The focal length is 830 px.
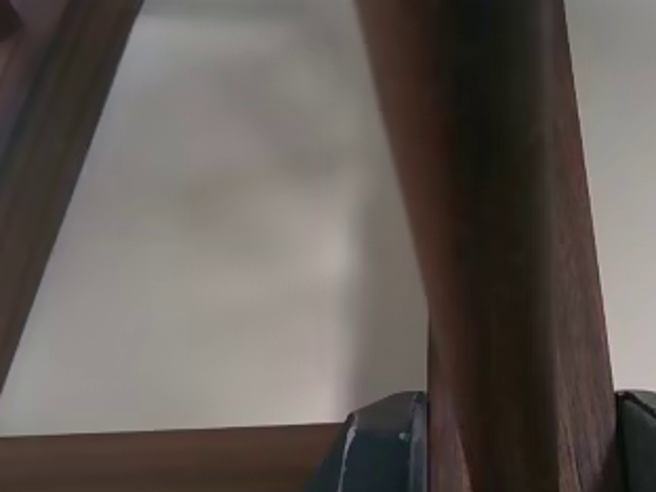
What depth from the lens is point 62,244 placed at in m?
0.179

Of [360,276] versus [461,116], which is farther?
[360,276]

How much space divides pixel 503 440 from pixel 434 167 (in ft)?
0.084

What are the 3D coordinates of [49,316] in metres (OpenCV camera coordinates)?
(-0.052, 0.014, 0.167)

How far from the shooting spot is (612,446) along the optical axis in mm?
89

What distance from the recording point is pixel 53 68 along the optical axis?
18.6cm

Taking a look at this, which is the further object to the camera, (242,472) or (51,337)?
(51,337)

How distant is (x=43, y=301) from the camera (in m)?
0.170

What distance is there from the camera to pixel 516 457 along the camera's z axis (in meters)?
0.065

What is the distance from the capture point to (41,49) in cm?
18.4

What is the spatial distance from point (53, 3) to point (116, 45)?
2.0 centimetres

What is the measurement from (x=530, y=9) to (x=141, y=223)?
5.58 inches

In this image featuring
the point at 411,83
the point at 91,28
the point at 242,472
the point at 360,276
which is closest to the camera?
the point at 411,83

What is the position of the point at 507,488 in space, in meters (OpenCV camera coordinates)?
(0.015, 0.021, 0.068)

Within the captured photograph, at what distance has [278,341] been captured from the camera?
0.147 metres

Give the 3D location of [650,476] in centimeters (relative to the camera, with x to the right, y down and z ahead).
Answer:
(3.3, 2.3, 7.9)

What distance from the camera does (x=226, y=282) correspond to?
0.160m

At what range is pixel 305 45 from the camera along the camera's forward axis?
0.203 meters

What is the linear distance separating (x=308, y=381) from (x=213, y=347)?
20mm

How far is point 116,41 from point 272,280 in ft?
0.286

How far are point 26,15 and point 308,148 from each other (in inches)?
2.62

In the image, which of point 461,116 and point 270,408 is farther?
point 270,408

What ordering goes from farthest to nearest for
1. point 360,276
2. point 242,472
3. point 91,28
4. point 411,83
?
point 91,28, point 360,276, point 242,472, point 411,83
